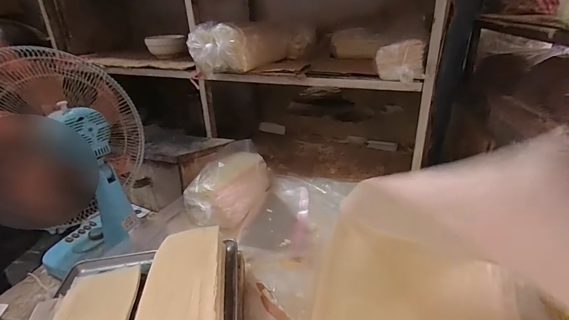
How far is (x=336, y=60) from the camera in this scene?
46.69 inches

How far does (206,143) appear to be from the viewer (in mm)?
1132

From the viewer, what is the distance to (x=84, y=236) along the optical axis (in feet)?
2.812

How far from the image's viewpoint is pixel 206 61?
0.994m

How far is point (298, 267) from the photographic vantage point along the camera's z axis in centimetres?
73.3

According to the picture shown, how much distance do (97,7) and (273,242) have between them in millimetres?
1361

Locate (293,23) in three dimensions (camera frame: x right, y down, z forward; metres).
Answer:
(0.035, -0.563, 1.336)

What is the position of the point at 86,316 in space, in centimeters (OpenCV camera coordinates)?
(-33.0, 26.1, 53.8)

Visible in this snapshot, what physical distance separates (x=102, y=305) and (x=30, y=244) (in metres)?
1.124

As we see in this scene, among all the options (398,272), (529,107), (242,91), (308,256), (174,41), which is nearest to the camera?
(398,272)

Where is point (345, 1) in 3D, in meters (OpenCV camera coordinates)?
(0.236, -0.615, 1.260)

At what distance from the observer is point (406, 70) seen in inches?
33.28

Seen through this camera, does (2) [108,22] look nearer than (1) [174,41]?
No

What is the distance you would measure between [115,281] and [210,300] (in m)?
0.226

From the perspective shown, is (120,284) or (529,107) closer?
(120,284)

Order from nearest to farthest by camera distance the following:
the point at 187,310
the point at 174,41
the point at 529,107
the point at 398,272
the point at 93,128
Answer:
the point at 187,310, the point at 398,272, the point at 93,128, the point at 529,107, the point at 174,41

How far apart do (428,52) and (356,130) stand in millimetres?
696

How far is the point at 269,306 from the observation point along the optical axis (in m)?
0.642

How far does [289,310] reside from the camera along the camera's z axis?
0.648m

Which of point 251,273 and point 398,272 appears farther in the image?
point 251,273

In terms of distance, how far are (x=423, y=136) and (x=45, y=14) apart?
1534 millimetres

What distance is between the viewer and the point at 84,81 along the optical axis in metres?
0.814

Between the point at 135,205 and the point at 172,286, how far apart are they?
63.4 centimetres
